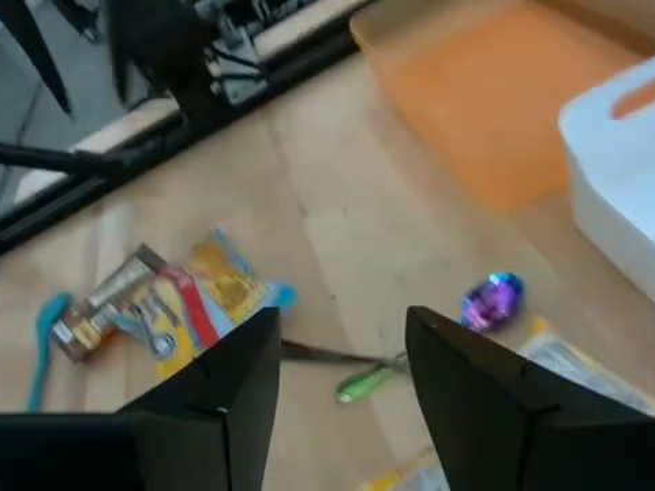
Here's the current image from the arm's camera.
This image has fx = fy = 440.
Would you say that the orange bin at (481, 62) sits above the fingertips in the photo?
yes
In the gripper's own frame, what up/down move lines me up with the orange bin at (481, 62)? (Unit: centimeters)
up: 7.6 centimeters
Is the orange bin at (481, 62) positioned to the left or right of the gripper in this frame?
right
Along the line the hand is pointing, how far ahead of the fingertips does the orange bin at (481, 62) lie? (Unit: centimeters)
36.0 centimeters
